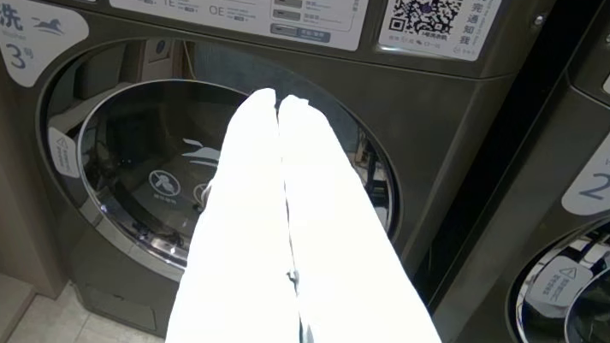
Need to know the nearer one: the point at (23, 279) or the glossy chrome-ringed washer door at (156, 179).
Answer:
The glossy chrome-ringed washer door at (156, 179)
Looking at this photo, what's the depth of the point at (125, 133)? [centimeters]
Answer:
Approx. 79.0 centimeters
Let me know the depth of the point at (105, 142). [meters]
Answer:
Approx. 0.807 meters
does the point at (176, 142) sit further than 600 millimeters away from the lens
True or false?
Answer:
True
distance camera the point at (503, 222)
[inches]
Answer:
Approx. 30.8 inches
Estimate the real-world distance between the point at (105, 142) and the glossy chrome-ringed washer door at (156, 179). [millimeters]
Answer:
Approx. 97 millimeters
